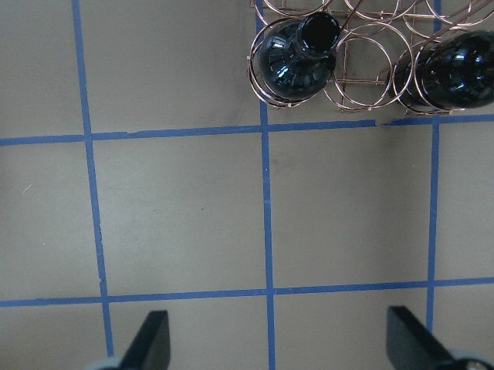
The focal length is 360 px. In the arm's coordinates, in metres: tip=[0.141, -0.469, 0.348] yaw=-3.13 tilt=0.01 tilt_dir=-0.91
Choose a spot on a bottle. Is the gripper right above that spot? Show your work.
Bottle: at (297, 38)
Going straight down, the gripper lands at: (259, 204)
Offset right in the picture ~ 0.024 m
Offset up in the picture ~ 0.151 m
Picture right, in the arm's axes = (cos(yaw), sin(yaw)) = (cos(-3.13), sin(-3.13)) = (-1.000, -0.012)
Picture up, in the arm's axes = (-sin(yaw), cos(yaw)) = (0.012, -1.000)
Move = offset right * picture right + offset up * picture up = 0.024 * (-1.000, -0.012) + 0.151 * (0.012, -1.000) = (-0.022, -0.151) m
Goal = tip + move = (0.141, -0.469) + (-0.022, -0.151) = (0.119, -0.620) m
Length of the move = sqrt((-0.022)**2 + (-0.151)**2) = 0.153 m
Lined up (within 0.02 m)? 0.153 >= 0.02, so no
